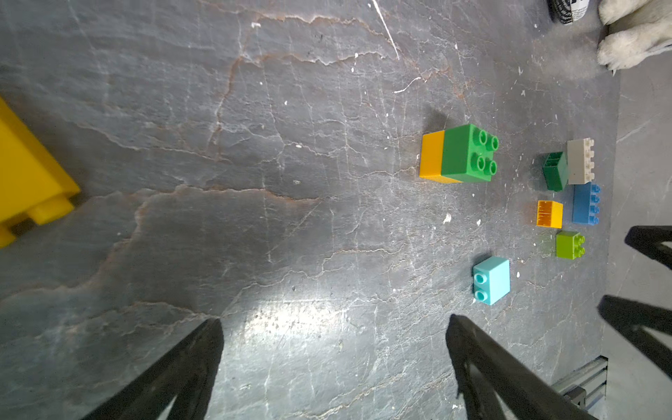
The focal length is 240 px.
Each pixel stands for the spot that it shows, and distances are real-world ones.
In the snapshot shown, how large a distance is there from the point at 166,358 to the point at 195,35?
119 millimetres

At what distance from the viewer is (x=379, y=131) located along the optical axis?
0.16 meters

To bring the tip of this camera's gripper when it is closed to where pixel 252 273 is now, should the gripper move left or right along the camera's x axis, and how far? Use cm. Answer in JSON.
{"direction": "left", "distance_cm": 4.3}

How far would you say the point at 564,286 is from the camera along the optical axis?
0.37 metres

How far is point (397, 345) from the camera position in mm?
176

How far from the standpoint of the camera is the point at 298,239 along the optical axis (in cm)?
13.2

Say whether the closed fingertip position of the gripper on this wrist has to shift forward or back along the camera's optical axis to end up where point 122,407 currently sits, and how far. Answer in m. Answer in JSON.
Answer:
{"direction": "back", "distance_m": 0.040}

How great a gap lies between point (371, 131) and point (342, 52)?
4.8 cm

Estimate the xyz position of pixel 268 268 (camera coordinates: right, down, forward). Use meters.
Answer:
(-0.035, 0.033, 0.124)

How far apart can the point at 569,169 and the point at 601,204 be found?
0.22 meters

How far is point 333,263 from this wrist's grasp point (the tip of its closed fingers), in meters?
0.05

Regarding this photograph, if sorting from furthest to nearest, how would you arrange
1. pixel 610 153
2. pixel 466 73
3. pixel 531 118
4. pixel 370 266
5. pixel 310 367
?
pixel 610 153 > pixel 531 118 > pixel 466 73 > pixel 370 266 > pixel 310 367

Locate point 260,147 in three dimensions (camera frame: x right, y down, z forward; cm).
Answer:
(-3.8, -2.6, 12.1)

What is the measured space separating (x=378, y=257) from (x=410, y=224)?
1.46 inches

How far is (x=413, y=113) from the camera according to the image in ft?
0.59

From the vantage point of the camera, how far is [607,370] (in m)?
0.53

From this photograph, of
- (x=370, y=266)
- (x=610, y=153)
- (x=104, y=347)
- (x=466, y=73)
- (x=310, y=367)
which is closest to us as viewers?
(x=104, y=347)

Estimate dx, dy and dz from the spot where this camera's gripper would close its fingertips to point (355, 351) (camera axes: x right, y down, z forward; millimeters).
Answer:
(13, 43, 60)

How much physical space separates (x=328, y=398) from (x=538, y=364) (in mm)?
347

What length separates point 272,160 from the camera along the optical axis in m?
0.12

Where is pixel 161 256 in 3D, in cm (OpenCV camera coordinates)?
(-7.4, 2.2, 10.0)

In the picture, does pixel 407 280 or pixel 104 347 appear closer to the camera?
pixel 104 347

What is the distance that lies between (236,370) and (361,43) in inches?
7.47

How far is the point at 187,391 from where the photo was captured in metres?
0.08

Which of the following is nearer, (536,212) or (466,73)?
(466,73)

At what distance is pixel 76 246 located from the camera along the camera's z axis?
87 millimetres

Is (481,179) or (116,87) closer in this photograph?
(116,87)
